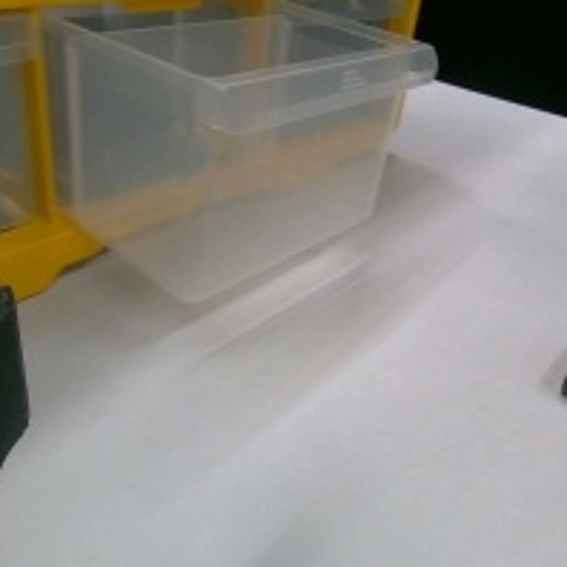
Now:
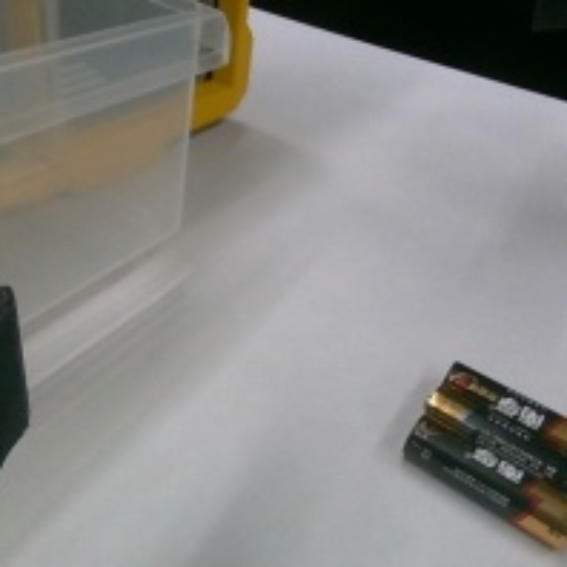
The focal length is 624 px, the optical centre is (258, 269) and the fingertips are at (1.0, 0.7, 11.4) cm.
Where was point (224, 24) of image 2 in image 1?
[433, 54]
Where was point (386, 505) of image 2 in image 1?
[551, 422]
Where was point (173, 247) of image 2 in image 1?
[351, 238]
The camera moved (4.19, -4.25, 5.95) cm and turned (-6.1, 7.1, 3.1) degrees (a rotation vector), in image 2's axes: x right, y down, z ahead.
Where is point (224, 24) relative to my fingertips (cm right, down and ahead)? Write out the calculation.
Match in image 1: (433, 54)
Lens distortion: small
Without the rotation = (433, 54) rotated by (6.1, -7.1, -3.1) degrees = (344, -24)
Disparity in x = 344 - 224 = 120 px
Pixels from centre = 344 - 258 = 86 px
Depth = (focal length * move right - pixels from centre * move ahead) / disparity = (624 * 4.19 - 86 * 5.95) / 120 = (2614.56 - 511.7) / 120 = 2102.86 / 120 = 17.5 cm
Right of the camera = (x - centre x) * depth / focal length = (224 - 258) * 17.5 / 624 = -1.0 cm
Down from the camera = (y - centre y) * depth / focal length = (24 - 269) * 17.5 / 624 = -6.9 cm
From the fingertips = (right, down, depth) - fingertips = (-1.0, -6.9, 17.5) - (1.0, 0.7, 11.4) = (-2.0, -7.6, 6.1) cm
Would closing now pinch that exact spot? no
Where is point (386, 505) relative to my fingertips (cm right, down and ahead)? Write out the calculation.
Match in image 1: (551, 422)
Lens distortion: small
Without the rotation = (551, 422) rotated by (6.1, -7.1, -3.1) degrees = (463, 335)
Disparity in y = 335 - 505 = -170 px
Pixels from centre = 335 - 269 = 66 px
Depth = (focal length * move down - pixels from centre * move ahead) / disparity = (624 * (-4.25) - 66 * 5.95) / (-170) = (-2652 - 392.7) / (-170) = -3044.7 / (-170) = 17.9 cm
Right of the camera = (x - centre x) * depth / focal length = (386 - 258) * 17.9 / 624 = 3.7 cm
Down from the camera = (y - centre y) * depth / focal length = (505 - 269) * 17.9 / 624 = 6.8 cm
From the fingertips = (right, down, depth) - fingertips = (3.7, 6.8, 17.9) - (1.0, 0.7, 11.4) = (2.7, 6.1, 6.5) cm
Would closing now pinch that exact spot? no
